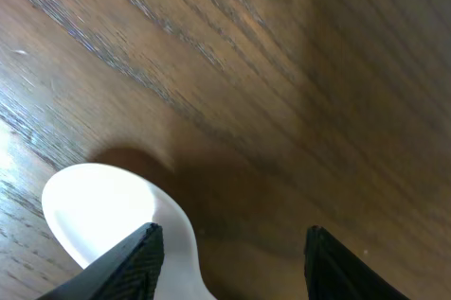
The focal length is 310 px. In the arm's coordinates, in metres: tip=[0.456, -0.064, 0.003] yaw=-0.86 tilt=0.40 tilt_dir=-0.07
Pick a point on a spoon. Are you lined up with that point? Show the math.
Spoon: pixel (100, 202)
Spot straight below the gripper: (218, 225)
Gap right in the image: about -0.039 m
Gap up in the image: about 0.015 m
Image right, in the arm's axes = (cos(yaw), sin(yaw)) = (cos(-0.86), sin(-0.86)) = (0.652, -0.758)
Image up, in the arm's axes = (-sin(yaw), cos(yaw)) = (0.758, 0.652)
Move = gap right * image right + gap up * image up = -0.039 * (0.652, -0.758) + 0.015 * (0.758, 0.652) = (-0.014, 0.039) m
Goal = tip + move = (0.456, -0.064) + (-0.014, 0.039) = (0.442, -0.025) m
Distance to move = sqrt((-0.014)^2 + 0.039^2) = 0.041 m
Lined up (within 0.02 m)? 0.041 >= 0.02, so no
